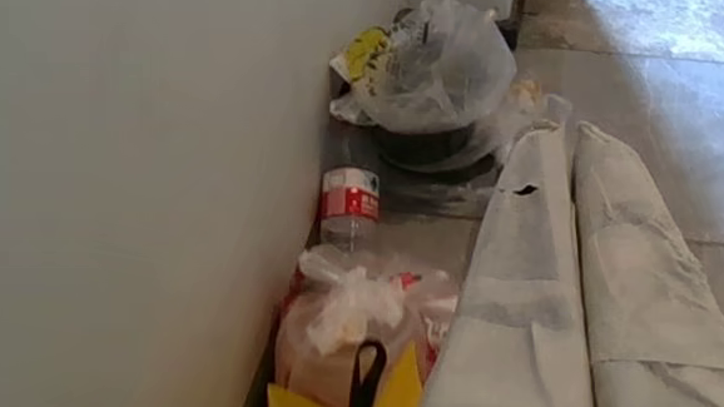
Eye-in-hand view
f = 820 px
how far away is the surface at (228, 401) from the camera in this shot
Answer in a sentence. The range from the camera to the surface at (228, 401) is 76.6 cm.
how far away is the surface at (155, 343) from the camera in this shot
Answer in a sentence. The range from the camera to the surface at (155, 343) is 62.5 cm.
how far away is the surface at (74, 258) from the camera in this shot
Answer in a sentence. The range from the camera to the surface at (74, 258) is 51.5 cm.
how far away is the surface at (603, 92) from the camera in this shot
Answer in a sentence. The range from the camera to the surface at (603, 92) is 114.2 cm.
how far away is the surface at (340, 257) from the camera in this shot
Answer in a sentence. The range from the camera to the surface at (340, 257) is 79.9 cm.
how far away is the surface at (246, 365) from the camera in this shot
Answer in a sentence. The range from the camera to the surface at (246, 365) is 79.6 cm.
